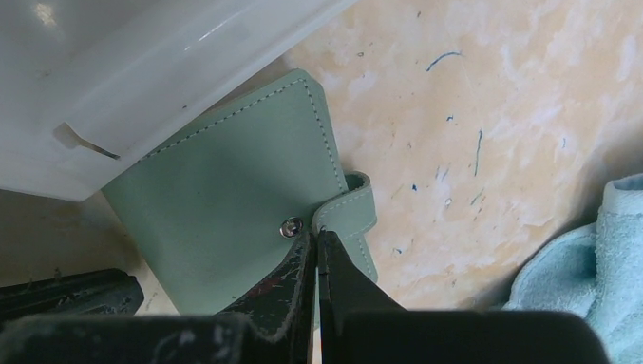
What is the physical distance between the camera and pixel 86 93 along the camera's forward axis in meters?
0.083

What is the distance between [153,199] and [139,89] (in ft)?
0.184

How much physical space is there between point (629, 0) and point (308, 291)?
229 millimetres

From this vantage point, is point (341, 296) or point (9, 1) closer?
point (341, 296)

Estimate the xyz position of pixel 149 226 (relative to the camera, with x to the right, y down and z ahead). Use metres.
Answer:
(-0.057, 0.015, 0.138)

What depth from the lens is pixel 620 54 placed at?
22.0 cm

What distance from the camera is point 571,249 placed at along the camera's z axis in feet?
0.873

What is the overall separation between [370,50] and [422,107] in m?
0.037

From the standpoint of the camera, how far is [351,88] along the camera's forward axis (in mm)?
158

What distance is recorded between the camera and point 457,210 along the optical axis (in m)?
0.212

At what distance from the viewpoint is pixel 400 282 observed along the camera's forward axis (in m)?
0.215

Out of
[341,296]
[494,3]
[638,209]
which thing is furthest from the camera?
[638,209]

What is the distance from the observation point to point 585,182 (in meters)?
0.254

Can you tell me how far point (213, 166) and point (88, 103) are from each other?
0.056 m

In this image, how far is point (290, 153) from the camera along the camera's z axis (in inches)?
5.61

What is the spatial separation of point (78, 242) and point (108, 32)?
0.225 ft

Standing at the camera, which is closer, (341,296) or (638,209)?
(341,296)

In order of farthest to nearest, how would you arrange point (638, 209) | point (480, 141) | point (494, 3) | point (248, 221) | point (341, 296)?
point (638, 209) > point (480, 141) > point (494, 3) > point (248, 221) > point (341, 296)

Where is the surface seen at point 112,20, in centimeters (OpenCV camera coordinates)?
(-5.9, -4.6, 11.7)

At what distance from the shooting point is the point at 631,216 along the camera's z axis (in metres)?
0.232

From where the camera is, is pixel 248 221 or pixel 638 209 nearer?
pixel 248 221

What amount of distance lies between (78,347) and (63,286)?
0.108 metres

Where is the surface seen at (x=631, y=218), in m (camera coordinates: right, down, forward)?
(0.180, 0.021, 0.233)
